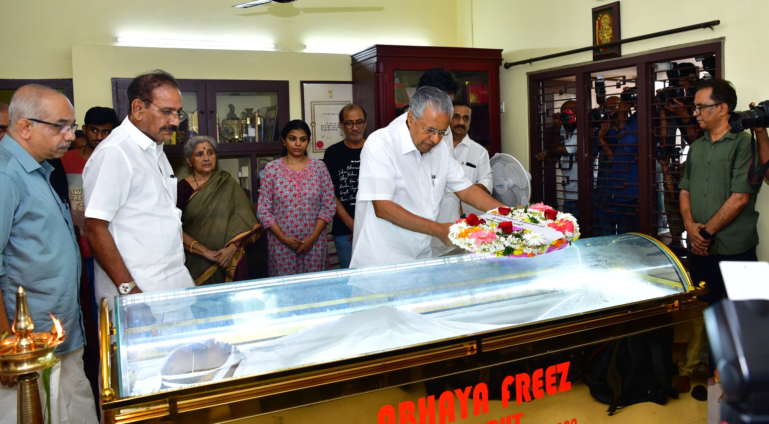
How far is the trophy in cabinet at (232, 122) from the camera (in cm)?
452.7
